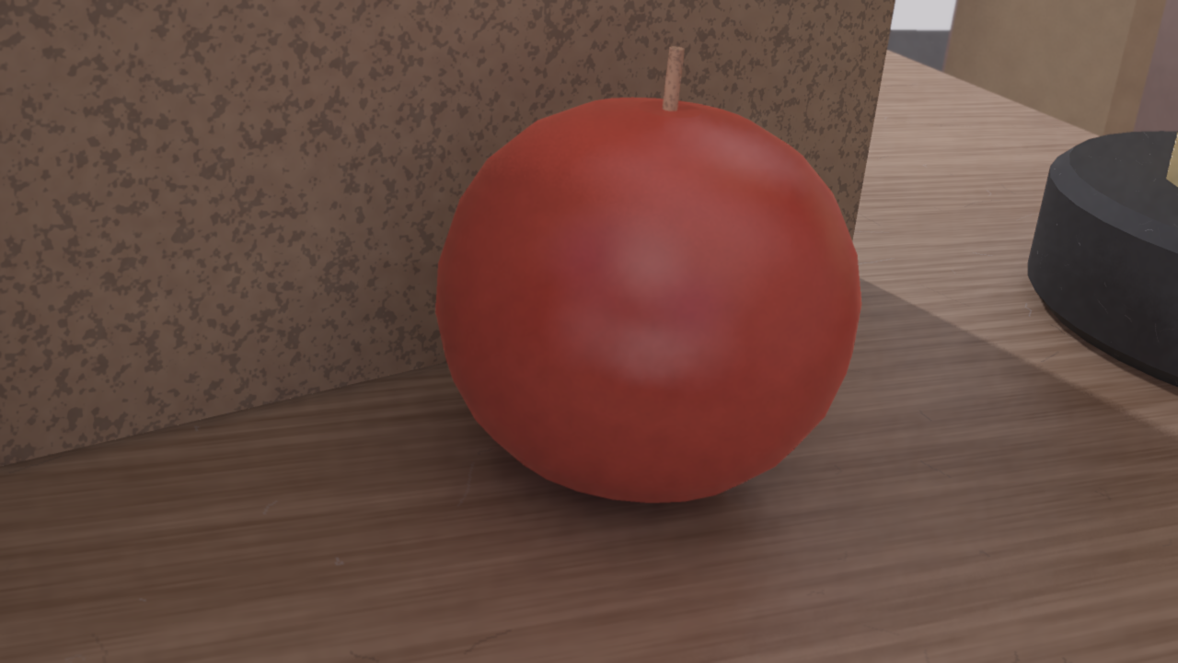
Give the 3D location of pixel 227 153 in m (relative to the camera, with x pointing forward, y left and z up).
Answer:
(0.243, 0.063, 0.031)

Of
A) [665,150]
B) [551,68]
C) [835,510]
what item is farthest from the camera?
[551,68]

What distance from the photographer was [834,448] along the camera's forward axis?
0.900ft

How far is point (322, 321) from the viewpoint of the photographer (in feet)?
0.880

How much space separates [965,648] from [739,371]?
0.056 meters

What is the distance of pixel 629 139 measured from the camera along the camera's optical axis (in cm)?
22.1

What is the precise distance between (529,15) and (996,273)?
0.168 meters

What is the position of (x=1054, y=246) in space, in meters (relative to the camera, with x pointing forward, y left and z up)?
(0.348, -0.116, 0.021)

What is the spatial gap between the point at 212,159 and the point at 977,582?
149 mm

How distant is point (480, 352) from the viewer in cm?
22.4

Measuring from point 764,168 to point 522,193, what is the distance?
0.039m

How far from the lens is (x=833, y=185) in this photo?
35.3 centimetres

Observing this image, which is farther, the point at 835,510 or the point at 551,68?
the point at 551,68

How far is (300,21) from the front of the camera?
242 mm

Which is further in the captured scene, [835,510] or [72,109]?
[835,510]

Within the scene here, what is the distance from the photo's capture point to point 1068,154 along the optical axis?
36.7cm

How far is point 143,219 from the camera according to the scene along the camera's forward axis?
0.778 feet

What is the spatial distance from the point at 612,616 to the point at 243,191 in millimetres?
100

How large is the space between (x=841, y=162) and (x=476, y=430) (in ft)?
0.441

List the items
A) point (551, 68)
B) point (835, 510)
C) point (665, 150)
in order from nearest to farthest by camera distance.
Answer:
1. point (665, 150)
2. point (835, 510)
3. point (551, 68)

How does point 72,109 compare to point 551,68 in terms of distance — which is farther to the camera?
point 551,68

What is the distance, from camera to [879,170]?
1.519ft

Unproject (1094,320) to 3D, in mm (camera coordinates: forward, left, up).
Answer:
(331, -120, 3)
